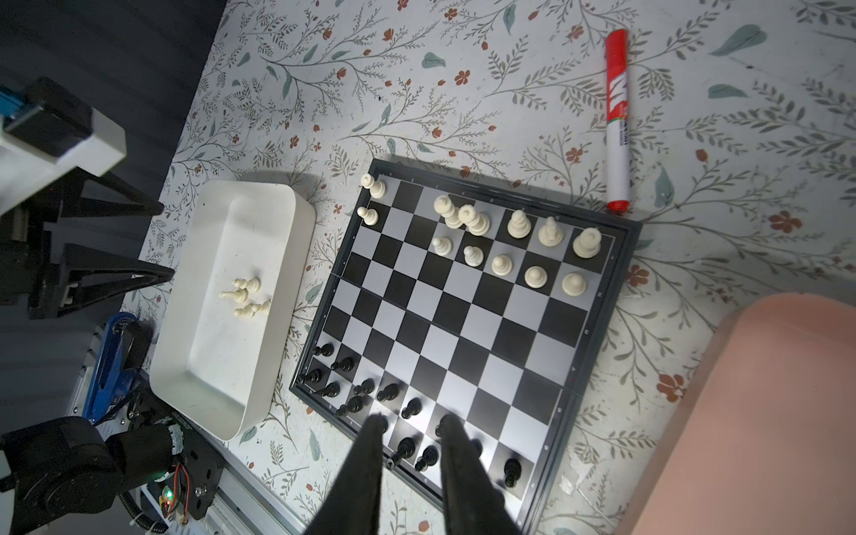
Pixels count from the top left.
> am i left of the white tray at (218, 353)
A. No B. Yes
A
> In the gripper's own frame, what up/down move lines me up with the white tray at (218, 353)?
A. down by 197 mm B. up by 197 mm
A
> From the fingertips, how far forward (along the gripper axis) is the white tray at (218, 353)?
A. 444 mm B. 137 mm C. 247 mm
C
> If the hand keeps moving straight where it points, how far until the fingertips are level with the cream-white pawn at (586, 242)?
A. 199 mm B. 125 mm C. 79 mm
B
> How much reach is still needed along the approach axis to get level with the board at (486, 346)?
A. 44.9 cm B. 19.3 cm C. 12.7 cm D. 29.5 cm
C
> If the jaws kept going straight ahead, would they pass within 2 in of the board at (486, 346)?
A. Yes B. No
B
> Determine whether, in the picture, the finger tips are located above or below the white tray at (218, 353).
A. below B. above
A
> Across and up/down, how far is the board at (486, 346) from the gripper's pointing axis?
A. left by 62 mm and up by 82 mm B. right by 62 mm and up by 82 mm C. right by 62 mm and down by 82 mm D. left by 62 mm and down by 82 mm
C
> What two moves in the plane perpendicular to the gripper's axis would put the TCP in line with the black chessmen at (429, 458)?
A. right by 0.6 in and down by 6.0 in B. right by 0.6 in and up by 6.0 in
A
